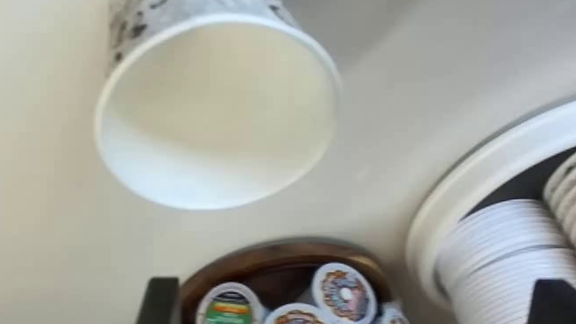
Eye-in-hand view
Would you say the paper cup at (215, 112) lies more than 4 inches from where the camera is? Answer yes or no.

yes

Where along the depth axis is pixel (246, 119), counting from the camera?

approximately 10.4 inches

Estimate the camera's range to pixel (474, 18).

approximately 14.8 inches

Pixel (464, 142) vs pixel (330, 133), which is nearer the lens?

pixel (330, 133)

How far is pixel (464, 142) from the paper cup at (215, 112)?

approximately 9.1 inches

